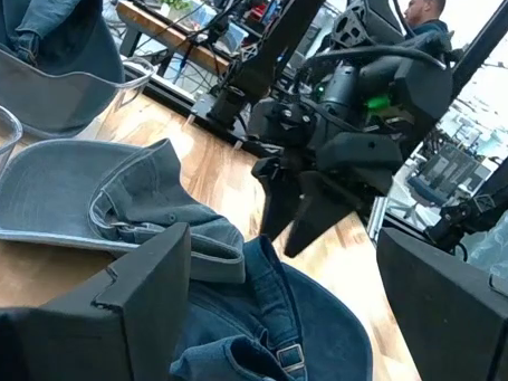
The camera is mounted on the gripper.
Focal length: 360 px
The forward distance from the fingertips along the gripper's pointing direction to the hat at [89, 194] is 21.5 centimeters.
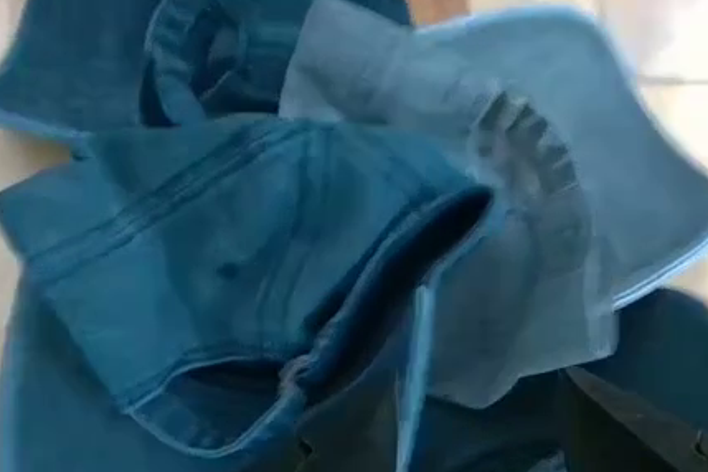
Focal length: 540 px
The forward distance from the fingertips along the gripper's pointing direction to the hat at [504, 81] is 20.6 centimeters.
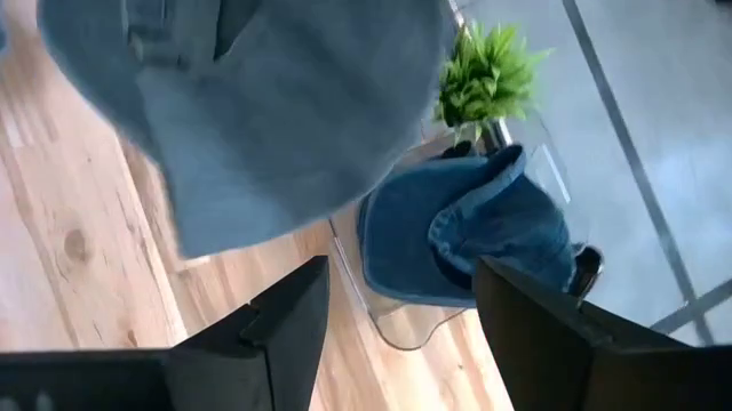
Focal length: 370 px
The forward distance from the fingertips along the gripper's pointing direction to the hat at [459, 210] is 26.0 centimeters.
